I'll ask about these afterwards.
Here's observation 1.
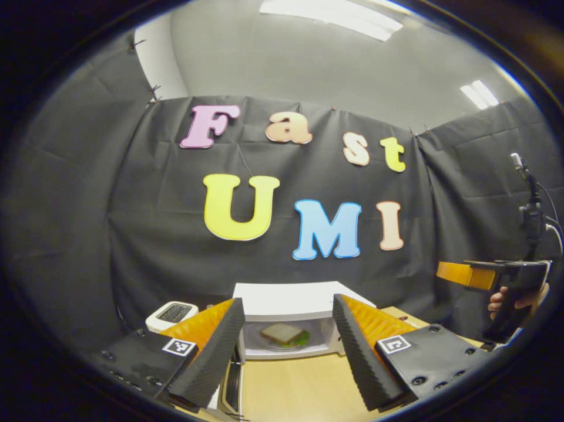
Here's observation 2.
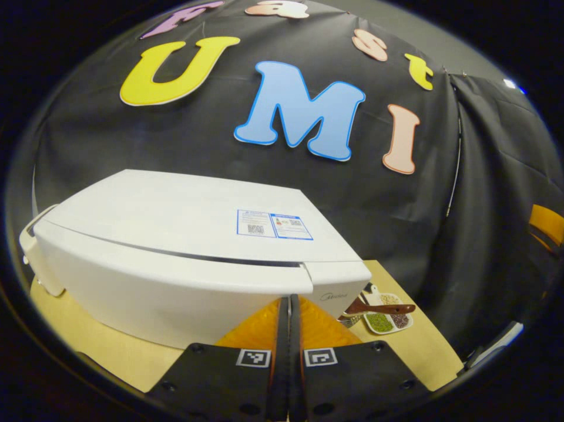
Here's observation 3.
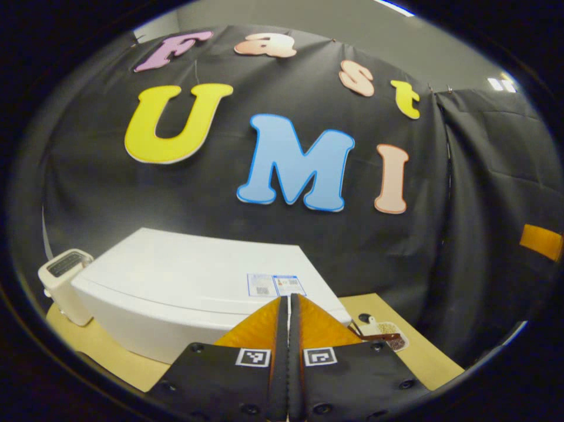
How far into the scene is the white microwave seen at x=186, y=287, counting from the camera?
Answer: 0.22 m
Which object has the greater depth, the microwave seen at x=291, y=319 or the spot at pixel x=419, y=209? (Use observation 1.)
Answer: the spot at pixel x=419, y=209
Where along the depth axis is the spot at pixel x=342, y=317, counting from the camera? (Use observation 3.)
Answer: 0.21 m
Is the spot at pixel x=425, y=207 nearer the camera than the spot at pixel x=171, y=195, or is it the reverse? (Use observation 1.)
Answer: the spot at pixel x=171, y=195
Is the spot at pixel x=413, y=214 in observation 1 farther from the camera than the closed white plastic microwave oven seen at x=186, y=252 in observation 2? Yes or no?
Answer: yes
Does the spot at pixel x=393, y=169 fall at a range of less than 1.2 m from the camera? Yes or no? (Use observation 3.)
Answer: yes
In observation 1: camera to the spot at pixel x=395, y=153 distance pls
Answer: 1.06 m
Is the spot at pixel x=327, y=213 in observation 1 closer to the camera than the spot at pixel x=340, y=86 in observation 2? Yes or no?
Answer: no
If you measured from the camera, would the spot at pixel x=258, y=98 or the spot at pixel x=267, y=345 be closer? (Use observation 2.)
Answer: the spot at pixel x=267, y=345
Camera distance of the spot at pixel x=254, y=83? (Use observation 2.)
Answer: 0.40 m
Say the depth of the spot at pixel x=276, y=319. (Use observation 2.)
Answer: 0.10 m
